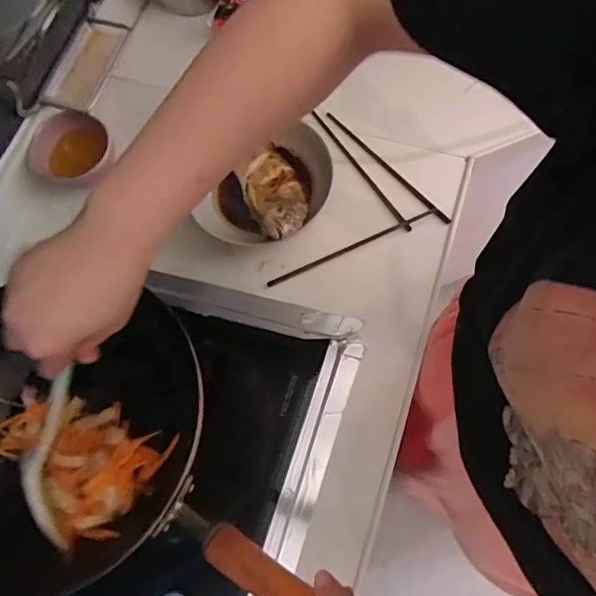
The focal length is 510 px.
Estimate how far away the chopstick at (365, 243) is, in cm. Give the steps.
Opposite edges: (268, 281), (444, 216)
True size ≈ 25.4 cm
Apparent size = √((444 − 268)² + (281 − 216)²) = 188 px
Distance = focal length × true size / apparent size = 510 × 25.4 / 188 = 68.9 cm
